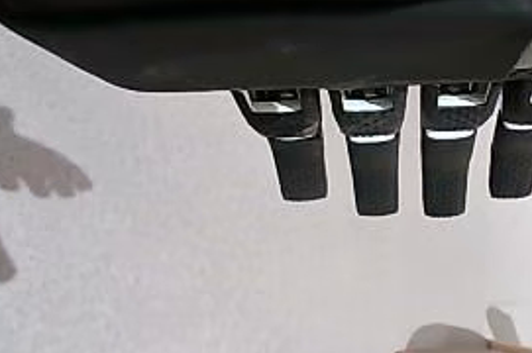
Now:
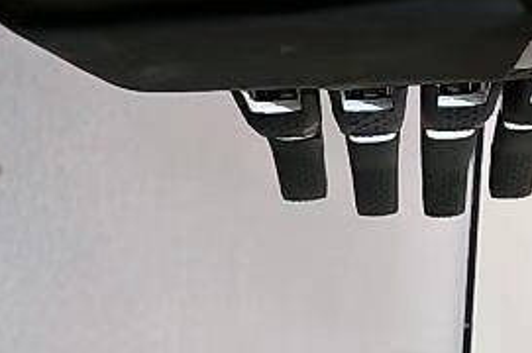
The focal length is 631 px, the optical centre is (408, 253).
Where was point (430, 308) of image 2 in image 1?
[524, 255]
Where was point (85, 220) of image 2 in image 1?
[185, 170]
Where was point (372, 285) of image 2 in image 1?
[463, 231]
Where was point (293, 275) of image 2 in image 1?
[386, 222]
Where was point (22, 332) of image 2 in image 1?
[136, 281]
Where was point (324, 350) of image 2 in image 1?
[421, 297]
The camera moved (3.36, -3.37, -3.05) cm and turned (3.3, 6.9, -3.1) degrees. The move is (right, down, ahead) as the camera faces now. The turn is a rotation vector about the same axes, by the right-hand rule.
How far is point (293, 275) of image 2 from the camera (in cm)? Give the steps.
In image 1: (386, 222)
Lens distortion: small
Corrected for the turn = (386, 222) rotated by (-3.3, -6.9, 3.1) degrees = (310, 255)
Parallax in y = 255 − 275 = -20 px
Pixels from centre = 255 − 253 = 2 px
Depth = (focal length × move down − pixels from centre × move ahead) / parallax = (631 × (-3.37) − 2 × (-3.05)) / (-20) = (-2126.47 − (-6.1)) / (-20) = -2120.37 / (-20) = 106.0 cm
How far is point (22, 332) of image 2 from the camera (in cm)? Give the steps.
In image 1: (136, 281)
Lens distortion: small
Corrected for the turn = (136, 281) rotated by (-3.3, -6.9, 3.1) degrees = (37, 303)
Parallax in y = 303 − 332 = -29 px
Pixels from centre = 303 − 253 = 50 px
Depth = (focal length × move down − pixels from centre × move ahead) / parallax = (631 × (-3.37) − 50 × (-3.05)) / (-29) = (-2126.47 − (-152.5)) / (-29) = -1973.97 / (-29) = 68.1 cm
